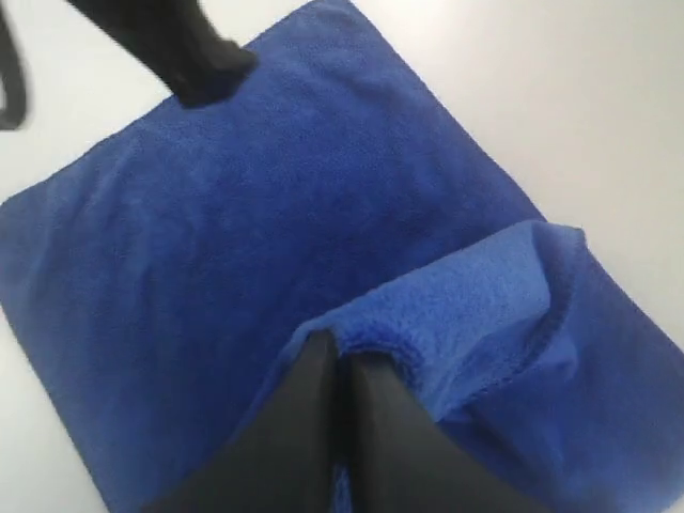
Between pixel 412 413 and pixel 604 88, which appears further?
pixel 604 88

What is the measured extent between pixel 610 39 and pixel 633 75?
0.029 metres

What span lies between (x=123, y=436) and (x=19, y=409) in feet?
0.234

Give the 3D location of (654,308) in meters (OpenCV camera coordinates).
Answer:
(0.176, 0.041, 0.299)

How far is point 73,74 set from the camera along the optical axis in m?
0.361

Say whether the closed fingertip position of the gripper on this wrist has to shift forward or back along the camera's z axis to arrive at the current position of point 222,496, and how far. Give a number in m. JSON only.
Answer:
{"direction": "back", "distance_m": 0.060}

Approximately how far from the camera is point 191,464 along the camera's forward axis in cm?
28.4

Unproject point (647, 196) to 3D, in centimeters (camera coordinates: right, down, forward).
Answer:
(18.3, -2.4, 31.7)

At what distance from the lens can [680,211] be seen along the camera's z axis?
31.3cm

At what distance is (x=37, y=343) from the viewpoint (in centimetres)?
30.7

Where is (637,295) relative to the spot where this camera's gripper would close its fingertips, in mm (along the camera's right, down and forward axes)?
(169, 2, 182)

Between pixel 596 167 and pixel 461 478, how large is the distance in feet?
0.993

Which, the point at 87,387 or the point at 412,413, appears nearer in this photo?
the point at 412,413

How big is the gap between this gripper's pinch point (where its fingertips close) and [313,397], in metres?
0.034

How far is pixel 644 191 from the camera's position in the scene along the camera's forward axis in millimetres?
318

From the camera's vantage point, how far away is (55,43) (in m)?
0.369

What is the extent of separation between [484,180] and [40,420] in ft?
0.970

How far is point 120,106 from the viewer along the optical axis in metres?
0.353

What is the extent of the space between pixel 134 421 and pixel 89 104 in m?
0.207

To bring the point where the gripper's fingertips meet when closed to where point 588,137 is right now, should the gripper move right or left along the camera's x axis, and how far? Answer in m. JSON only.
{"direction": "right", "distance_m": 0.154}

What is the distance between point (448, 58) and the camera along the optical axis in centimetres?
35.1

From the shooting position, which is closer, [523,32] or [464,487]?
[464,487]

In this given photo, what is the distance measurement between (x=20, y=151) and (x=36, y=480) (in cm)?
20.2

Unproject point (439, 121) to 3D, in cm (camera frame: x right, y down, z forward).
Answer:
(6.2, -7.2, 33.0)

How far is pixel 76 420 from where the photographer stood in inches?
11.54
